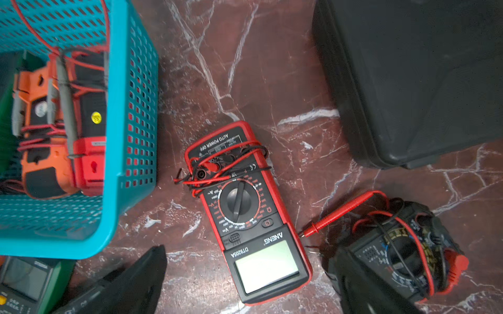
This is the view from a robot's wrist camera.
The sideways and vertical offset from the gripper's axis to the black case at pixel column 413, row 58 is 0.143 m right and 0.090 m up.
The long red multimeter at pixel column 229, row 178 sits 0.190 m from the camera.
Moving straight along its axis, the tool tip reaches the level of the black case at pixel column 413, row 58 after 0.111 m.
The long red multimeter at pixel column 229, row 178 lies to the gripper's left.
